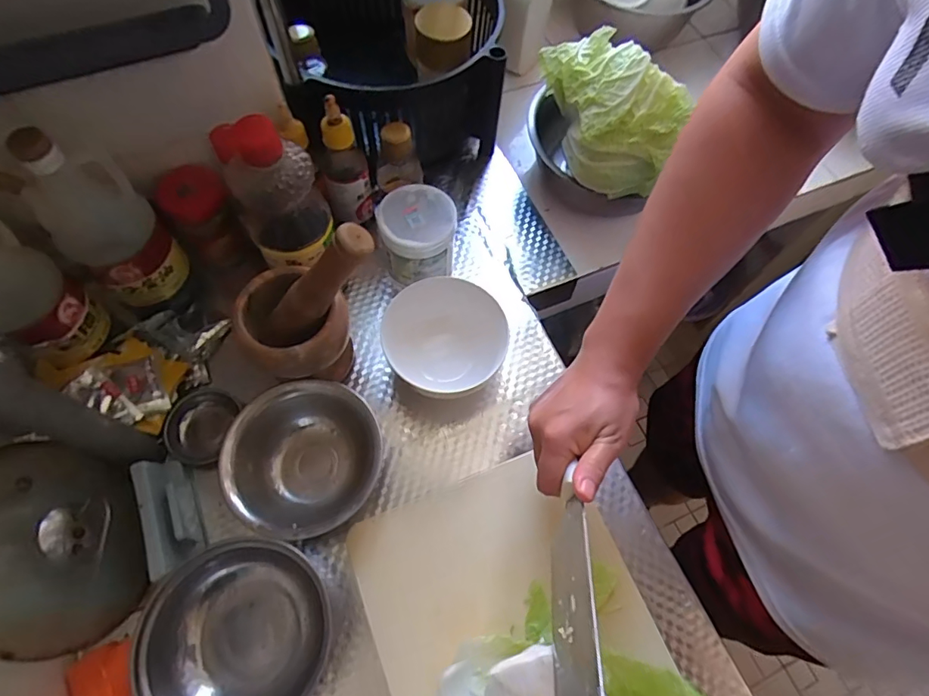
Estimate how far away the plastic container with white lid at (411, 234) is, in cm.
57.1
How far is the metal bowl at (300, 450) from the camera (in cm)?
47.8
